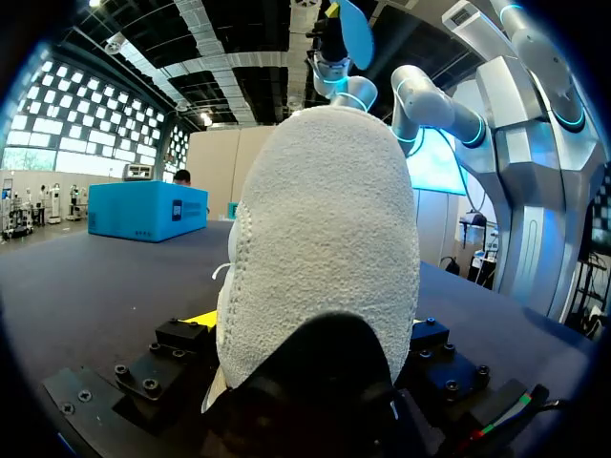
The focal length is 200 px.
What depth would a depth sensor at the camera report for the spot at (345, 241)? I need it in centimeters. A rough figure will do. Return JSON.
Answer: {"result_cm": 6}
Measured from the camera, is the spot at (294, 189) farther than the spot at (220, 261)? Return JSON.
Answer: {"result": false}
Between the spot at (175, 219) and the spot at (223, 164), which is at greater depth? Return JSON.
Answer: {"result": "spot at (223, 164)"}
How far is the spot at (266, 129) from where the picture was taken? I need it in centimeters. A rough figure will do. Return JSON.
Answer: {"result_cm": 230}
how far away is the spot at (195, 325) from the camera in this shot
I need it in centimeters. A rough figure will do. Return JSON.
Answer: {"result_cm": 8}
How far is the spot at (266, 129) located from the spot at (223, 164)? I need it in centimeters. A rough figure will do. Return JSON.
Answer: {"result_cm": 72}
I need the actual distance from the spot at (345, 241) to the spot at (175, 219), not the on-screen one. I need it in centimeters. A rough figure will do. Return JSON.
Answer: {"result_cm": 53}
